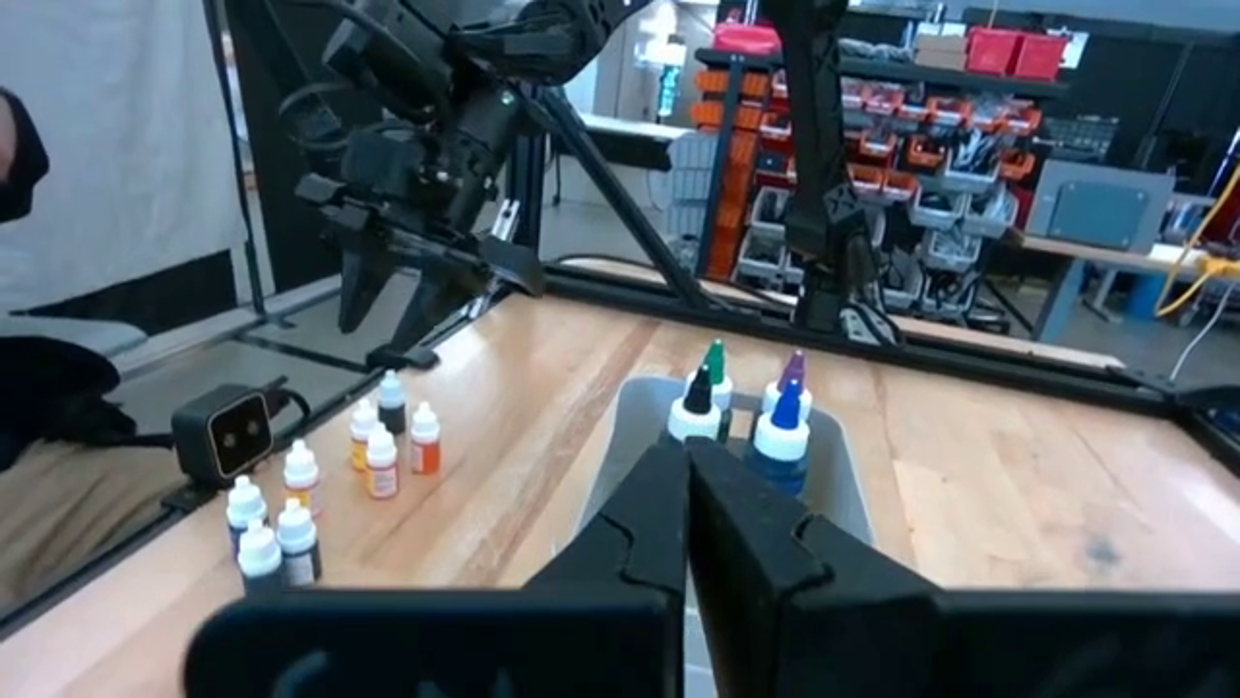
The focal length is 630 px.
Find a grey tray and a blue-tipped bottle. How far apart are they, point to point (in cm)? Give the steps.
Grey tray: at (648, 394), depth ≈ 41.0 cm
Blue-tipped bottle: at (781, 435), depth ≈ 32.9 cm
Difference in the image plane ≈ 6.9 cm
Depth difference = 41.0 - 32.9 = 8.1 cm
Straight-line distance = √(difference in the image plane² + depth difference²) = √(6.9² + 8.1²) = 10.6 cm
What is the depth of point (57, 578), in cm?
31.1
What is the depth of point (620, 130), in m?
4.404
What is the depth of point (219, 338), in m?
2.377
